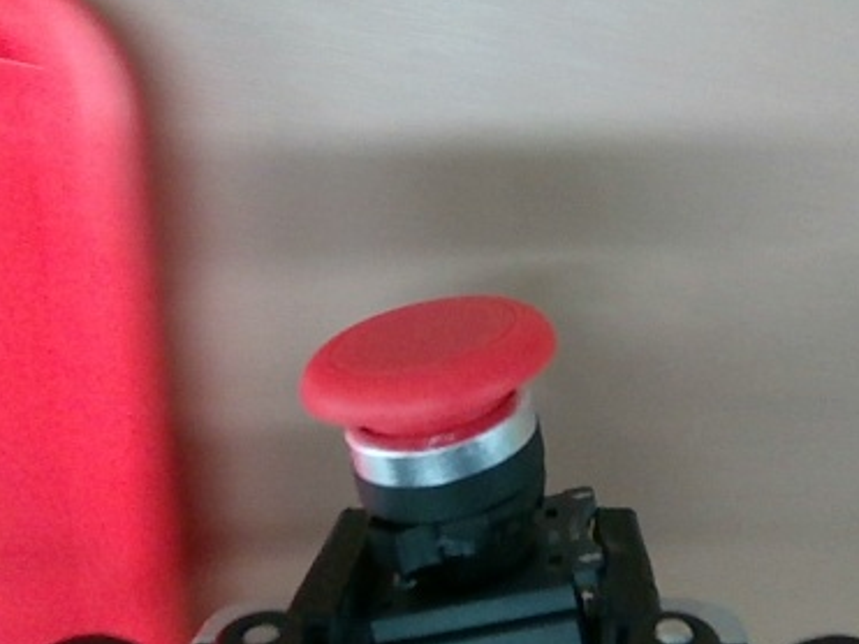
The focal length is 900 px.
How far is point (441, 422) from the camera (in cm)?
12.6
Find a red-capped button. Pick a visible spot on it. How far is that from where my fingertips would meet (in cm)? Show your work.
Where the fingertips would meet: pixel (485, 560), depth ≈ 16.4 cm
Red-capped button: pixel (420, 371), depth ≈ 12.8 cm
Forward = object depth − fingertip depth = 12.8 − 16.4 = -3.6 cm
Right of the fingertips ≈ -0.7 cm
Down from the fingertips ≈ -4.1 cm
Distance = √(forward² + right² + down²) = √((-3.6)² + (-0.7)² + (-4.1)²) = 5.5 cm
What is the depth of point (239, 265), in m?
0.227
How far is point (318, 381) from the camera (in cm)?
13.3
